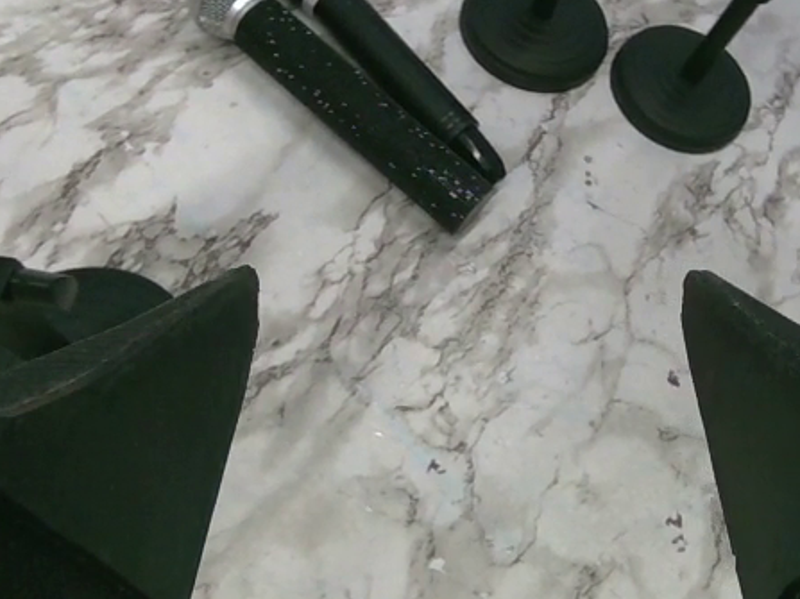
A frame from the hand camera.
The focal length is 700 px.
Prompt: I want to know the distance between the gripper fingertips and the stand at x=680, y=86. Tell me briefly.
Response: About 40.0 centimetres from the stand at x=680, y=86.

